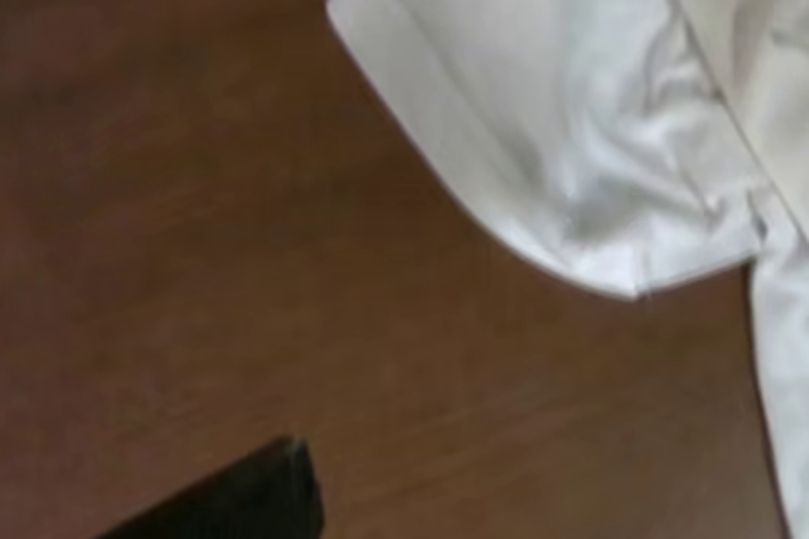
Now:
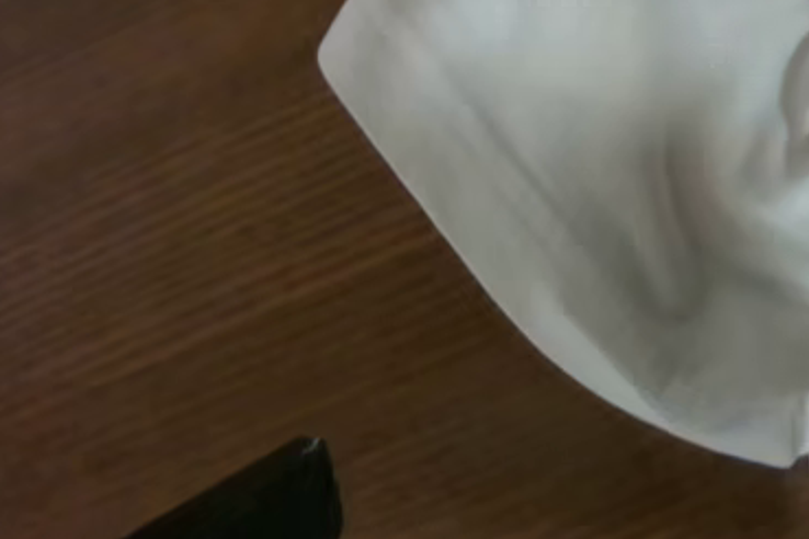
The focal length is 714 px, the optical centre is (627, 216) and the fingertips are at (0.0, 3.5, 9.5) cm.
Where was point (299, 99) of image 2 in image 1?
[309, 37]
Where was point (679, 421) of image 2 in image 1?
[570, 265]
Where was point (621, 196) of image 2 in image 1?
[536, 120]
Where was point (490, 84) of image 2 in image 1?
[452, 42]
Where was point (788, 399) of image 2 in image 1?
[638, 253]
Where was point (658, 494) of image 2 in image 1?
[553, 313]
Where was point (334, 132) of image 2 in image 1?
[336, 63]
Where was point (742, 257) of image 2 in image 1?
[612, 164]
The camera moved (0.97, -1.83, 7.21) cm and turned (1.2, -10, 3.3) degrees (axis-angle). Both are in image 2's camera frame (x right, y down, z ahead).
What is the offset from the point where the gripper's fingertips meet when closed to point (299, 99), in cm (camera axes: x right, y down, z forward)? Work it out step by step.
In image 1: (309, 37)
Lens distortion: small
Corrected for the turn = (309, 37) rotated by (-1.2, 10, -3.3) degrees = (441, 77)
Parallax in x = 441 - 299 = 142 px
Pixels from centre = 441 - 627 = -186 px
Depth = (focal length · move right - pixels from centre · move ahead) / parallax = (714 · 0.97 - (-186) · 7.21) / 142 = (692.58 - (-1341.06)) / 142 = 2033.64 / 142 = 14.3 cm
Right of the camera = (x - centre x) · depth / focal length = (299 - 627) · 14.3 / 714 = -6.6 cm
Down from the camera = (y - centre y) · depth / focal length = (99 - 216) · 14.3 / 714 = -2.3 cm
Offset = (right, down, depth) - fingertips = (-6.6, -2.3, 14.3) - (0.0, 3.5, 9.5) = (-6.6, -5.8, 4.8) cm
Would the fingertips close on that exact spot? no
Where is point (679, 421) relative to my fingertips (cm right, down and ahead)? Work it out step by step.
In image 1: (570, 265)
Lens distortion: small
Corrected for the turn = (570, 265) rotated by (-1.2, 10, -3.3) degrees = (698, 280)
Parallax in y = 280 - 421 = -141 px
Pixels from centre = 280 - 216 = 64 px
Depth = (focal length · move down - pixels from centre · move ahead) / parallax = (714 · (-1.83) - 64 · 7.21) / (-141) = (-1306.62 - 461.44) / (-141) = -1768.06 / (-141) = 12.5 cm
Right of the camera = (x - centre x) · depth / focal length = (679 - 627) · 12.5 / 714 = 0.9 cm
Down from the camera = (y - centre y) · depth / focal length = (421 - 216) · 12.5 / 714 = 3.6 cm
Offset = (right, down, depth) - fingertips = (0.9, 3.6, 12.5) - (0.0, 3.5, 9.5) = (0.9, 0.1, 3.0) cm
Would the fingertips close on that exact spot? no
